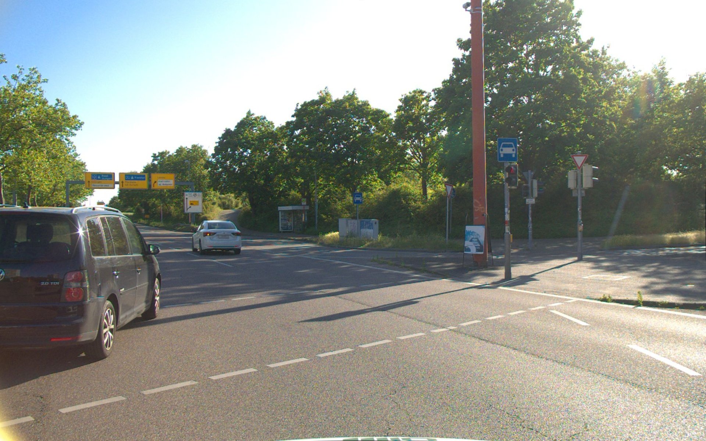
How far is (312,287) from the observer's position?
43.9 feet

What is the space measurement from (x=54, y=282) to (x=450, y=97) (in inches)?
1274

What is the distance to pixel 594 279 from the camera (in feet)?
47.5

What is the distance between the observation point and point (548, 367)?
6077mm

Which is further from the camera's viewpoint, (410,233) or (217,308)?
(410,233)

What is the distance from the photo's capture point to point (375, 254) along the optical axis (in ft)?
78.8

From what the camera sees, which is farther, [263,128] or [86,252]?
[263,128]

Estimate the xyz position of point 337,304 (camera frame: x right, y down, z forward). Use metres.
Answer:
(-0.38, 1.48, 10.55)

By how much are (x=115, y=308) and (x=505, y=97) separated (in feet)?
89.5

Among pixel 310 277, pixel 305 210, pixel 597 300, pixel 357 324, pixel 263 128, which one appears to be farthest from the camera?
pixel 263 128

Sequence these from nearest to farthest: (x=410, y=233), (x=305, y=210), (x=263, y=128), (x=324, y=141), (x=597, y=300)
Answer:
(x=597, y=300) → (x=410, y=233) → (x=324, y=141) → (x=305, y=210) → (x=263, y=128)

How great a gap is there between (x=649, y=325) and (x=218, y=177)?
196 feet

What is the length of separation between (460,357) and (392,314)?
10.0 ft

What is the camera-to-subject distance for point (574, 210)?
1438 inches

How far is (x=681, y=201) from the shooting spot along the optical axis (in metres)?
43.7

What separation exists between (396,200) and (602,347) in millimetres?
35643

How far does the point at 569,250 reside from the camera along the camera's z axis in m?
23.9

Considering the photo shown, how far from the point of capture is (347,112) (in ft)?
165

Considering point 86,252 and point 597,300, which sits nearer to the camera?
point 86,252

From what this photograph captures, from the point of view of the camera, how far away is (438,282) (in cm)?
1425

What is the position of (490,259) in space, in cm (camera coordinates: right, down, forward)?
(453, 138, 2038)

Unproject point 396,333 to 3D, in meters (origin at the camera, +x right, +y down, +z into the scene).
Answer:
(0.51, 1.48, 7.94)

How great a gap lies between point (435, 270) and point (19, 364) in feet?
43.7
